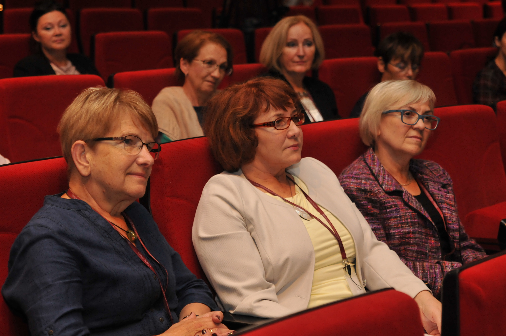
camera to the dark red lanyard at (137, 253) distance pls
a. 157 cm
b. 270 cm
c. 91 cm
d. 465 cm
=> a
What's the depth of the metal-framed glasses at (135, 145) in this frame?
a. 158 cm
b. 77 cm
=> a
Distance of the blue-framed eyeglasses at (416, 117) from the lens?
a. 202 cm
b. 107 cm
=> a
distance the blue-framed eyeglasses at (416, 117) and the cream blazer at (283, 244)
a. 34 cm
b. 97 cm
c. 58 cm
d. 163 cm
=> c
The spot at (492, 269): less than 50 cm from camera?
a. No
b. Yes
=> a
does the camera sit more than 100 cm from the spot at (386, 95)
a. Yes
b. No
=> a
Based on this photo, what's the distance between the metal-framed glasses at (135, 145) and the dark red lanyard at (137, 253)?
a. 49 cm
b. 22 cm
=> b
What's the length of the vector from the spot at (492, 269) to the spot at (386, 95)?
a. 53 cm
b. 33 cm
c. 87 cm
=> c
